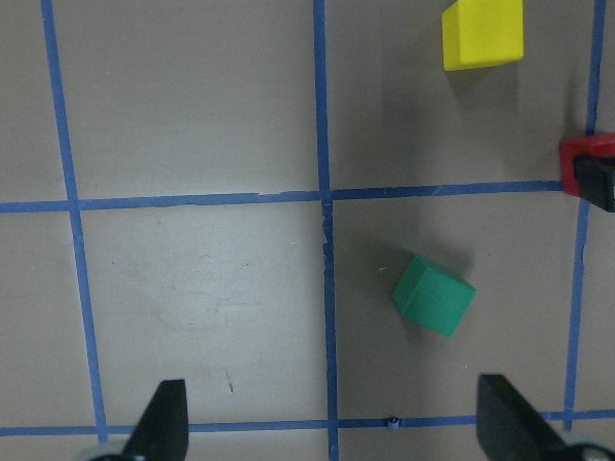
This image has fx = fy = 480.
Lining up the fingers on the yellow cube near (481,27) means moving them 134 mm right and 180 mm up.
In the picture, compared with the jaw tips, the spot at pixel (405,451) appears lower.
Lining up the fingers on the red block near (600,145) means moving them 237 mm right and 89 mm up.
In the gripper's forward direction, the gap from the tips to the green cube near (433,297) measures 250 mm.
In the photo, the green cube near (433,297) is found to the right of the gripper.
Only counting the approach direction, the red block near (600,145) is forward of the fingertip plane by 239 mm.
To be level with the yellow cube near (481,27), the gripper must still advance 234 mm.
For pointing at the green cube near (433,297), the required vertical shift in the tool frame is down.
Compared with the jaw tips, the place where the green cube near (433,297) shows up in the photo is higher.
